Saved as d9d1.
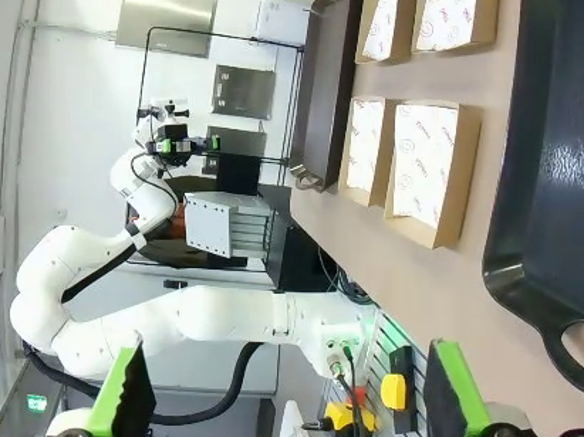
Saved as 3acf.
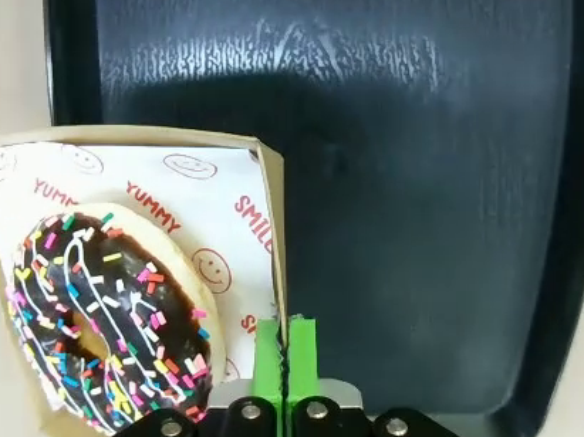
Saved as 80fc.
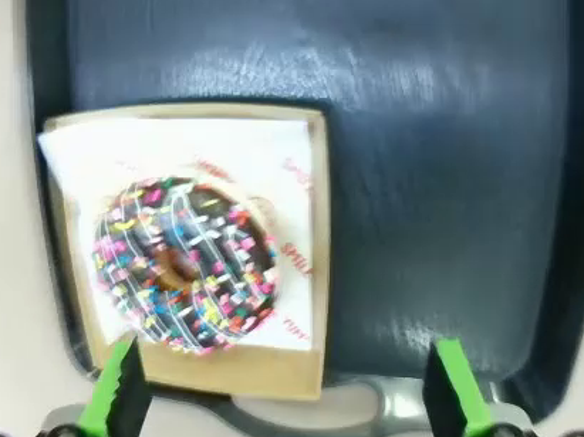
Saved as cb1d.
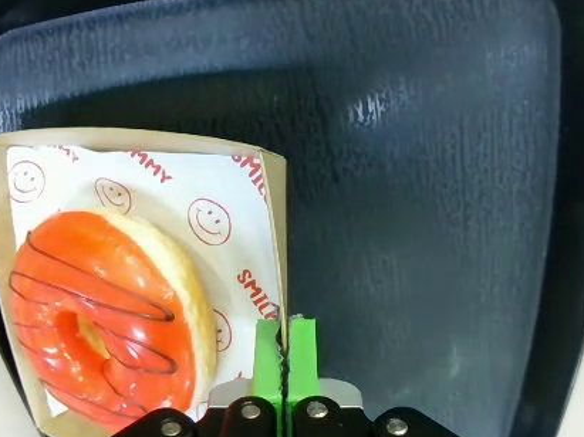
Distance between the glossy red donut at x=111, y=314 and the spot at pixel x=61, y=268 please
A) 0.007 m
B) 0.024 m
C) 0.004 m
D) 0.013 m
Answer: B
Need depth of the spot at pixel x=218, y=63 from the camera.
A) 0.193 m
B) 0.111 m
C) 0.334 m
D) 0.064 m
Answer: A
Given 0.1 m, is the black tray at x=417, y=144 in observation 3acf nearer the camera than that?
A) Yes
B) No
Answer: B
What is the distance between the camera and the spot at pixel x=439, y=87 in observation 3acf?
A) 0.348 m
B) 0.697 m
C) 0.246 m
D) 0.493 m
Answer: C
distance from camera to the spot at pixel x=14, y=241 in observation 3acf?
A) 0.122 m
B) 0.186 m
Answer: B
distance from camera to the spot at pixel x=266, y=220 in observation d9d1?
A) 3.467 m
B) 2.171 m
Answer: B
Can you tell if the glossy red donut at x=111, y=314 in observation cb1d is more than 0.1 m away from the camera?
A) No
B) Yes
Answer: B
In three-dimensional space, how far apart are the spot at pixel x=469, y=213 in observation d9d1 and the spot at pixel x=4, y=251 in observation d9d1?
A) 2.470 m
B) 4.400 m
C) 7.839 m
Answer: B
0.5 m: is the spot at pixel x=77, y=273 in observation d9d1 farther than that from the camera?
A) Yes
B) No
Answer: A
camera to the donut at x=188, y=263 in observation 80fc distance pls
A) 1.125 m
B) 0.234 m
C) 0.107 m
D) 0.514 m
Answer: B
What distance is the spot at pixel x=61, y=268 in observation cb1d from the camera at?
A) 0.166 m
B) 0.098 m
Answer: A
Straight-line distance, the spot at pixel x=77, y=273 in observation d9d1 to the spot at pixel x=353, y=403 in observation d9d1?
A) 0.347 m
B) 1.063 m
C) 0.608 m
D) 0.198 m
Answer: C
